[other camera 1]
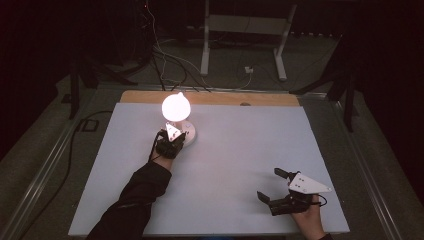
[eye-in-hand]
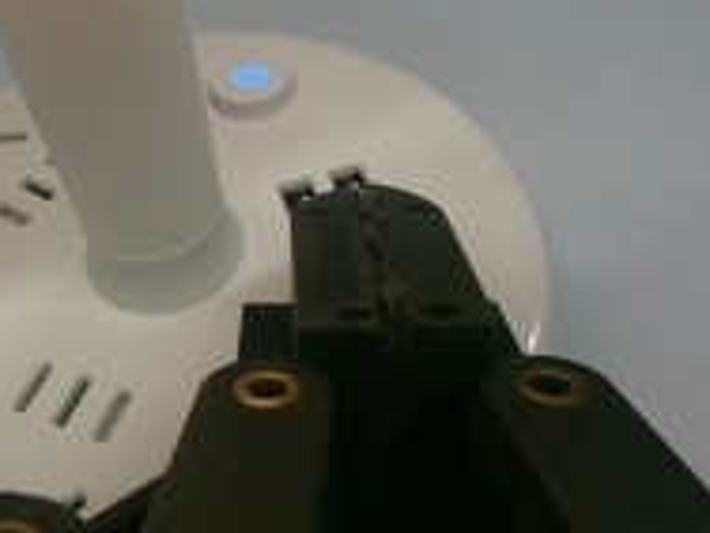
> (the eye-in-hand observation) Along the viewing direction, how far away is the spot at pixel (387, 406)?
0.078 m
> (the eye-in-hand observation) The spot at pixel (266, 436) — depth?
0.066 m
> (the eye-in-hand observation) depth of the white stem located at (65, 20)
0.080 m
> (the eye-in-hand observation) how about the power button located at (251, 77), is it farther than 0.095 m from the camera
yes
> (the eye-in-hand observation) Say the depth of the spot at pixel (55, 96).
0.089 m
